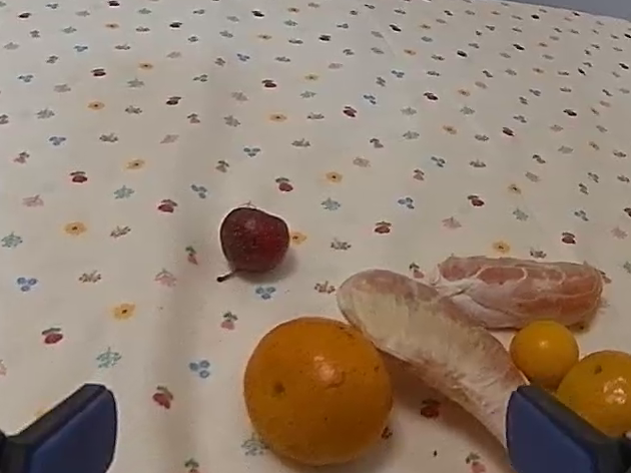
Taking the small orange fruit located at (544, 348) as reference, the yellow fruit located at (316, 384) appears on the left side in the photo.
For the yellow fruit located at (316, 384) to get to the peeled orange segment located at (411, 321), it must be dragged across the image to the right.
